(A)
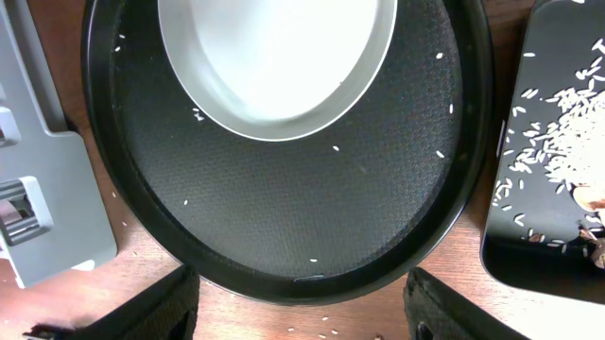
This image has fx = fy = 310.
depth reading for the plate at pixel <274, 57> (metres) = 0.247
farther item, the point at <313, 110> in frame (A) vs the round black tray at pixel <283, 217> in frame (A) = round black tray at pixel <283, 217> in frame (A)
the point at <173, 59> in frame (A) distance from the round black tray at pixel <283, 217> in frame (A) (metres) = 0.170
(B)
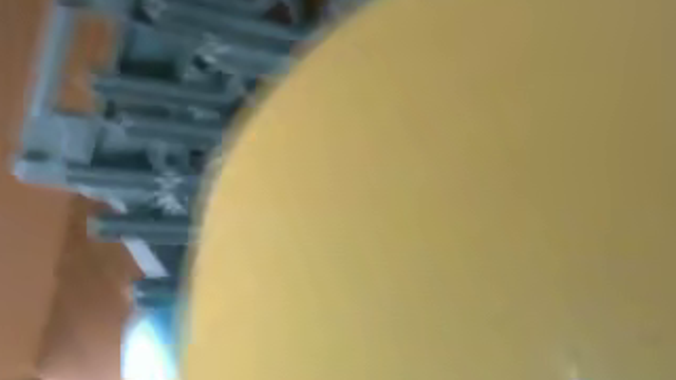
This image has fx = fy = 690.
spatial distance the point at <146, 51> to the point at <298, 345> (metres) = 0.347
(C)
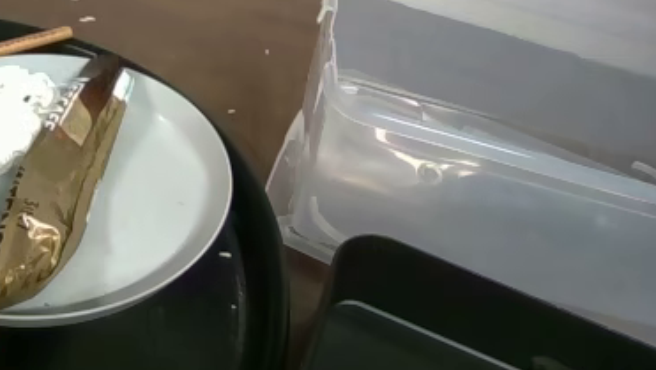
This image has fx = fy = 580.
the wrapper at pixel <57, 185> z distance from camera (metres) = 0.250
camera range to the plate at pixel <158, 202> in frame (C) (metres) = 0.298
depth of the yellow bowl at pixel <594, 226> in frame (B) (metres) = 0.069
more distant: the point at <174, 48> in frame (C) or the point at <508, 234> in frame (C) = point at <174, 48> in frame (C)
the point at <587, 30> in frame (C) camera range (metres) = 0.408
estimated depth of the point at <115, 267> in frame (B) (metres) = 0.516
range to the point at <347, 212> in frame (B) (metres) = 0.078
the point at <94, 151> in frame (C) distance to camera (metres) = 0.277
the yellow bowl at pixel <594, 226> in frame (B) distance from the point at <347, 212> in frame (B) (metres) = 0.025
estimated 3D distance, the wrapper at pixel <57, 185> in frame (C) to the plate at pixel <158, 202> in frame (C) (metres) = 0.060
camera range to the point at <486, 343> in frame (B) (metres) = 0.068
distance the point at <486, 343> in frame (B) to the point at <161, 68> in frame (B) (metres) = 0.364
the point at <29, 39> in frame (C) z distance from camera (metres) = 0.329
